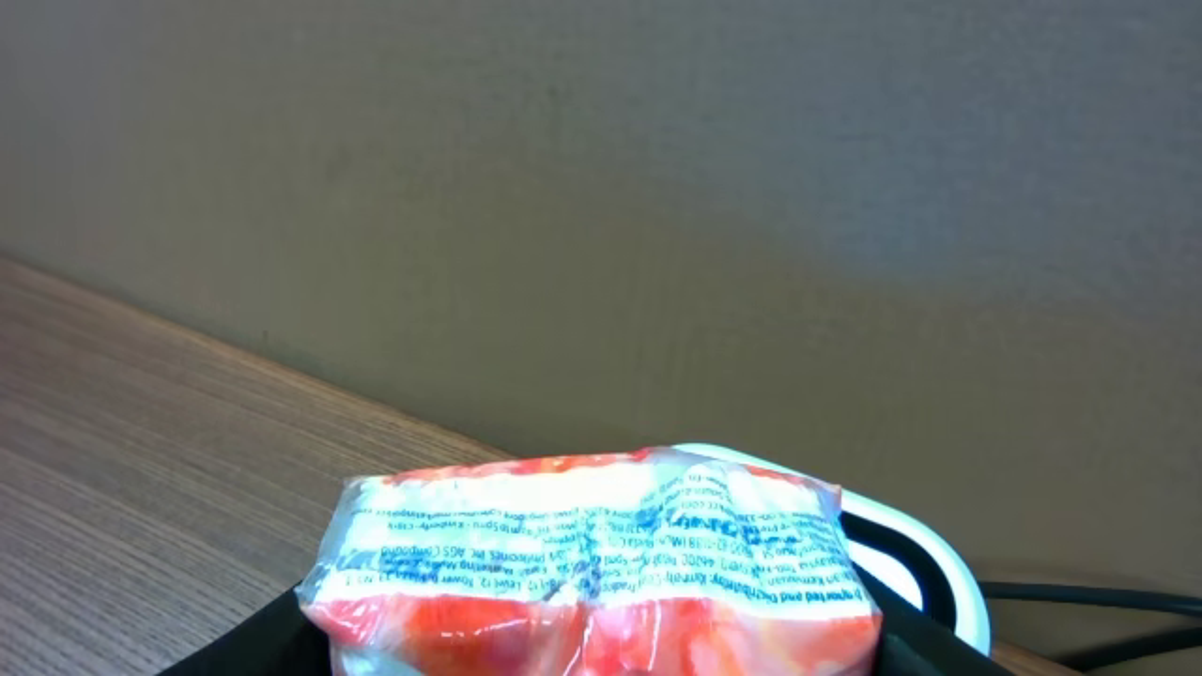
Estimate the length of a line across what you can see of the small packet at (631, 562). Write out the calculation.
True span ≈ 6.0 cm
Endpoints: (314, 562), (849, 562)
Apparent span = 849 - 314 = 535 px
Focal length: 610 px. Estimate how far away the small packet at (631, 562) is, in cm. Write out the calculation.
Distance = focal length × true span / apparent span = 610 × 6.0 / 535 = 6.8 cm
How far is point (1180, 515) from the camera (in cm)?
17.7
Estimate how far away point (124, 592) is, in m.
0.23
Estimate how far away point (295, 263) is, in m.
0.30
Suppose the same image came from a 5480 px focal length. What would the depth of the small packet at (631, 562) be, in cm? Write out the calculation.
Distance = focal length × true span / apparent span = 5480 × 6.0 / 535 = 61.5 cm
